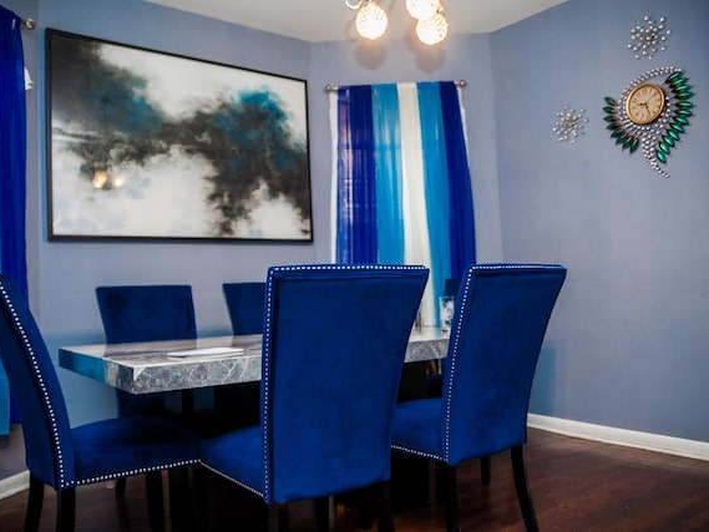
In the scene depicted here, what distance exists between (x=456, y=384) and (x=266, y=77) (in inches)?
111

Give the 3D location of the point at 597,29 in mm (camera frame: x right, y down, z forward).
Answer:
(1431, -1394, 3504)

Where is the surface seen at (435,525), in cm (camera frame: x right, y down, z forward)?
(30, 97, 221)

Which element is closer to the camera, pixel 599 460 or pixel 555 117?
pixel 599 460

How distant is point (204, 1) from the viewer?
11.7ft

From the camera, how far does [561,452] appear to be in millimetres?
3189

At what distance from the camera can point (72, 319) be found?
10.4 ft

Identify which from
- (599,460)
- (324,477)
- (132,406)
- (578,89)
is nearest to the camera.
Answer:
(324,477)

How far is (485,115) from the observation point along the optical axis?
164 inches

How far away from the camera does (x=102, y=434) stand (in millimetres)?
1909

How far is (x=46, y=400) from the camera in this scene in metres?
1.57

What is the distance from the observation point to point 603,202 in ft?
11.4

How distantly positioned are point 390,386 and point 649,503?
58.8 inches

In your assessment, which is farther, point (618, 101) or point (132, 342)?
point (618, 101)

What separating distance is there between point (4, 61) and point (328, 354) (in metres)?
2.44

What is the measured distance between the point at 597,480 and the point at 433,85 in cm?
269

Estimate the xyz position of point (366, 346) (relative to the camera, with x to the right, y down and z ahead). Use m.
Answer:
(0.03, 0.20, 1.48)

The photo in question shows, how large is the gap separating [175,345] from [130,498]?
864mm

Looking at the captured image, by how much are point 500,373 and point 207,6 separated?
9.64ft

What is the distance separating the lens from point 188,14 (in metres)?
3.69

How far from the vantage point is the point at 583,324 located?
3.60 meters

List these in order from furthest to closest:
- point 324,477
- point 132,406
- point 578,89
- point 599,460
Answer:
1. point 578,89
2. point 599,460
3. point 132,406
4. point 324,477
